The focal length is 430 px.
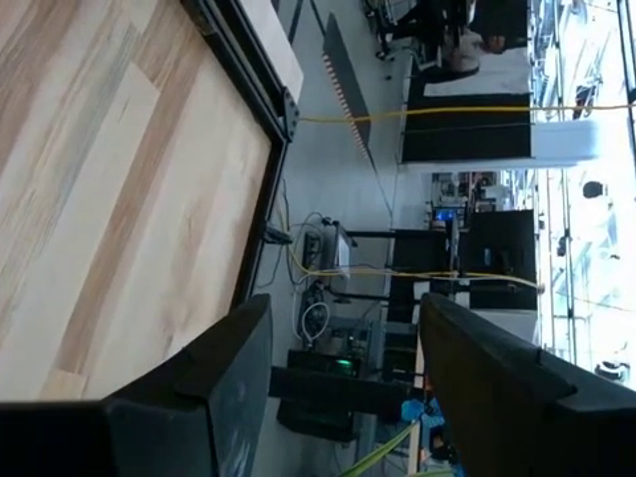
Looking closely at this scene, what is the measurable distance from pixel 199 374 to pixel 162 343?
0.404m

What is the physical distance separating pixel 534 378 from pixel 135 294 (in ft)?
1.283

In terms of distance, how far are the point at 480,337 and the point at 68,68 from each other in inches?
14.24

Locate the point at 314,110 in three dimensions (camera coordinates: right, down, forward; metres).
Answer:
(-0.027, -0.949, 3.178)

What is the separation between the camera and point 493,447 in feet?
0.232

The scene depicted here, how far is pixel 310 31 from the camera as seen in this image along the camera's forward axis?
307.1 centimetres

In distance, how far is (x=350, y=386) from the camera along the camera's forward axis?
182.1 centimetres

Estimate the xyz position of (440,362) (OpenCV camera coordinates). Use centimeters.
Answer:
(2.6, 2.6, 9.0)

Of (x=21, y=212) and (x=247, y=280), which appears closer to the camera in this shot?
(x=21, y=212)

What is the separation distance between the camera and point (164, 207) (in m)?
0.431

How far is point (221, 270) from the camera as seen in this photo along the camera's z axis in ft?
1.752

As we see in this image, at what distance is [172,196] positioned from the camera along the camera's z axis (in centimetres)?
44.4

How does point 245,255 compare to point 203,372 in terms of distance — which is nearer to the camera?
point 203,372

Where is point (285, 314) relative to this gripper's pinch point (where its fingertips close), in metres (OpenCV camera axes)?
(-0.220, 0.473, 2.646)

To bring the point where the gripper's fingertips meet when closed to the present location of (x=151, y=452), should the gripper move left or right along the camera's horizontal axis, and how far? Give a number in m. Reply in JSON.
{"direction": "left", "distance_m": 0.024}

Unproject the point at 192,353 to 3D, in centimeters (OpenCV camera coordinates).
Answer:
(-2.1, 1.9, 7.1)

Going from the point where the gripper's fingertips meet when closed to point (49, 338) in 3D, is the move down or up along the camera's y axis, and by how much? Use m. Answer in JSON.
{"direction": "down", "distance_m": 0.056}

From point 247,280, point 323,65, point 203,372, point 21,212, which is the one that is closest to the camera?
point 203,372

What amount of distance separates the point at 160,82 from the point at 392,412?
164.9 cm

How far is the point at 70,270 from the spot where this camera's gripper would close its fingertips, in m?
0.299

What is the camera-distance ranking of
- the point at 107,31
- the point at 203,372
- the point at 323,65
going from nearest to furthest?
the point at 203,372, the point at 107,31, the point at 323,65

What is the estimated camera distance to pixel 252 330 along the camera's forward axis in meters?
0.080

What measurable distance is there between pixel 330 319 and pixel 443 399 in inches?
122.49

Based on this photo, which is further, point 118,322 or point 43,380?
point 118,322

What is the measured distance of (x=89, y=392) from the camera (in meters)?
0.347

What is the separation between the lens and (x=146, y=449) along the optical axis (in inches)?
1.57
